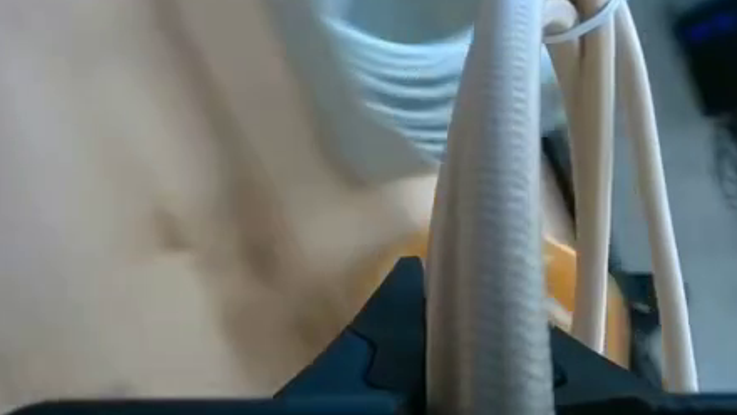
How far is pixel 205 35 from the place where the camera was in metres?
0.292

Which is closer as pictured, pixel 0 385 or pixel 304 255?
pixel 0 385

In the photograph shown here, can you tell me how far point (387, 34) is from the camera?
0.356m

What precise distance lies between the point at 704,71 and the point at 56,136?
2.638m

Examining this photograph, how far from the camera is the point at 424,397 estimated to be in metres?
0.062

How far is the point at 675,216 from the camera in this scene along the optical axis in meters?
2.058

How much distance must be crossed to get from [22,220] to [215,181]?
0.084 m

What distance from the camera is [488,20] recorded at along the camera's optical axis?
75mm

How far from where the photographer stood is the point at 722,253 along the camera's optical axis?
7.154 feet

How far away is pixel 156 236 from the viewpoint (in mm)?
261

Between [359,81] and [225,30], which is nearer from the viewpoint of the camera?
[359,81]

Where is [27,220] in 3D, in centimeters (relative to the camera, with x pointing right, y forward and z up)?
(-14.4, 23.5, -0.5)

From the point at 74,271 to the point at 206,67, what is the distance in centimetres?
12.0

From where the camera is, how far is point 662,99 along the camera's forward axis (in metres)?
2.156

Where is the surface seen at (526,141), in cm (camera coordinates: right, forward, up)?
(2.0, 6.7, 0.8)

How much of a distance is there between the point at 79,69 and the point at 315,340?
0.577 feet

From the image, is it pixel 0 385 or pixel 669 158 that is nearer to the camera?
pixel 0 385

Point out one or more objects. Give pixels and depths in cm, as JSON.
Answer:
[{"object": "coil", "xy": [503, 148], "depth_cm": 6.6}]
